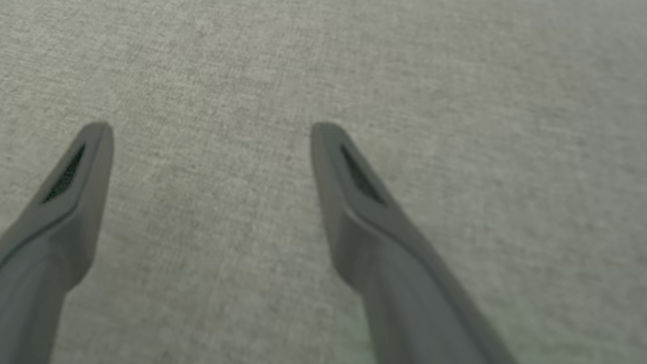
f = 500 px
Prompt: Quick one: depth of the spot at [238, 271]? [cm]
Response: The depth is 10 cm.

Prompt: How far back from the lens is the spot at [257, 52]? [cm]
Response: Looks like 15 cm.

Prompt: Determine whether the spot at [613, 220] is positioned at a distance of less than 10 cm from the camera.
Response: No

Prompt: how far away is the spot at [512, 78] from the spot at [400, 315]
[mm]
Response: My estimate is 109 mm.

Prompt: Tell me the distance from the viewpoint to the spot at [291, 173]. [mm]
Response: The camera is 123 mm from the spot at [291, 173].

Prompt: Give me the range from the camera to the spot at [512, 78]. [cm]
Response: Maybe 16 cm.

